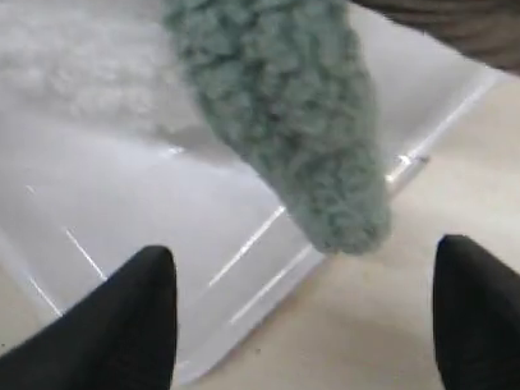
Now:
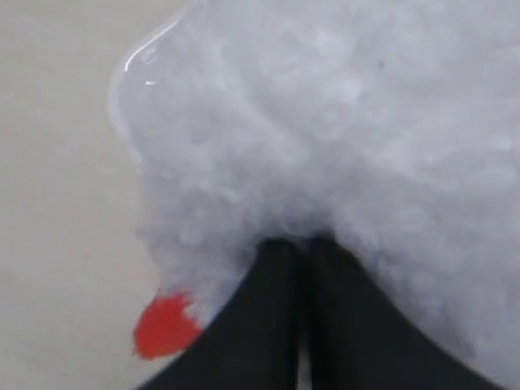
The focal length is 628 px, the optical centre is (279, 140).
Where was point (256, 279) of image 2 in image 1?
on the gripper
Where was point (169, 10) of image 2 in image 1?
out of view
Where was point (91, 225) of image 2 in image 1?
out of view
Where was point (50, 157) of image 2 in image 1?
out of view
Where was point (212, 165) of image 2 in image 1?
out of view
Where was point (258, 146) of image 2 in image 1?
out of view
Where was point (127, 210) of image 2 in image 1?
out of view
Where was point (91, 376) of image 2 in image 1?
out of view
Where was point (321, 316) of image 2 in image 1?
on the gripper
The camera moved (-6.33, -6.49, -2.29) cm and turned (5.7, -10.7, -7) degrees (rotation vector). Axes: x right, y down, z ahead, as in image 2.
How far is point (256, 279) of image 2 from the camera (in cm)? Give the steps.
In image 1: it moves with the camera, so can't triangulate
Estimated depth ≈ 9.8 cm
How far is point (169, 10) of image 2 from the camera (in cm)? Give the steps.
In image 1: out of view, so can't triangulate
Estimated depth ≈ 32.9 cm
